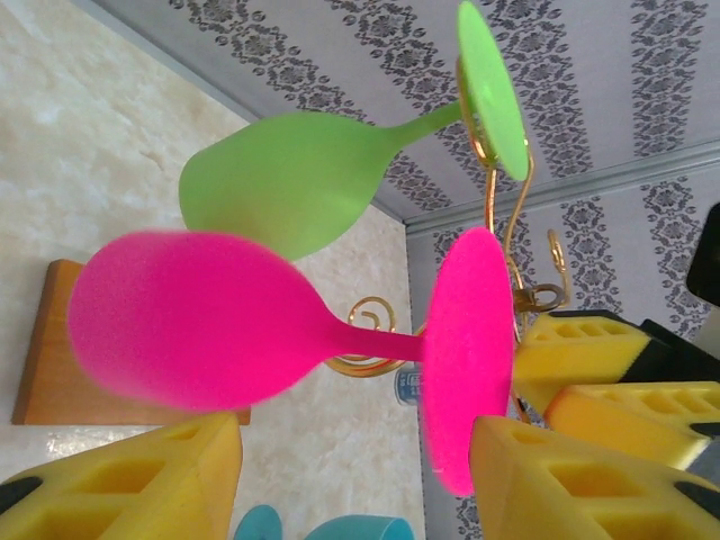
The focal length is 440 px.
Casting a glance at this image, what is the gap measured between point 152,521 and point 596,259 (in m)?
0.890

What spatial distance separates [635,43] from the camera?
52.5 cm

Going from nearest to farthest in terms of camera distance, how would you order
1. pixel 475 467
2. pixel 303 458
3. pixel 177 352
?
pixel 475 467
pixel 177 352
pixel 303 458

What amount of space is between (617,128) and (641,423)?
70.6 centimetres

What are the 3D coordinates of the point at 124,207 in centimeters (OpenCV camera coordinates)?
(-21.0, -6.1, 40.4)

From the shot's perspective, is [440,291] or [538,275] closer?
[440,291]

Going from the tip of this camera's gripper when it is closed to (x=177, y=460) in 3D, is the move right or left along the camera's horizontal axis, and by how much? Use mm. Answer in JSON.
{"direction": "left", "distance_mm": 29}

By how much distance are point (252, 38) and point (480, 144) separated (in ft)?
1.416

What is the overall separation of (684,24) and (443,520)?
2.833 feet

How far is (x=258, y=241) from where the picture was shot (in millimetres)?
216

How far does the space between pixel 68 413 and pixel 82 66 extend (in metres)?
0.299

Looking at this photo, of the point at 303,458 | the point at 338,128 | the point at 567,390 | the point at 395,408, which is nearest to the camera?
the point at 567,390

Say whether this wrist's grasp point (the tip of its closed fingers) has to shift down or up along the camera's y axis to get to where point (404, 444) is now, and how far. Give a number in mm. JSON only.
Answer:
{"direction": "down", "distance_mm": 271}

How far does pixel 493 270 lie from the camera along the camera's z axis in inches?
5.56

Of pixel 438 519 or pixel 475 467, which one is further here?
pixel 438 519

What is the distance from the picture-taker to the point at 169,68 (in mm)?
489

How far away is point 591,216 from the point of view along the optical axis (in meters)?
0.826

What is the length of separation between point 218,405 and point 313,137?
0.390ft

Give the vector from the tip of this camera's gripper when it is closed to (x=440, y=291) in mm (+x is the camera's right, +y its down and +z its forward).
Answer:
(22, -30, 20)

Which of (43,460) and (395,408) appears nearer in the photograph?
(43,460)

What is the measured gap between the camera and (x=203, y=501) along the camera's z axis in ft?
0.240

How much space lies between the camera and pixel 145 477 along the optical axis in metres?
0.072

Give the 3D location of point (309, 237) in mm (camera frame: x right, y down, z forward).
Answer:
(-21, -18, 223)

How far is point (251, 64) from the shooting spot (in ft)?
1.750

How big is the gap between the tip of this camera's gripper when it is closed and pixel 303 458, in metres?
0.505

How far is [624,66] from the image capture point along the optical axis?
0.562 m

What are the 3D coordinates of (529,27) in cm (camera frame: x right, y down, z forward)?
(20.1, -27.9, 49.7)
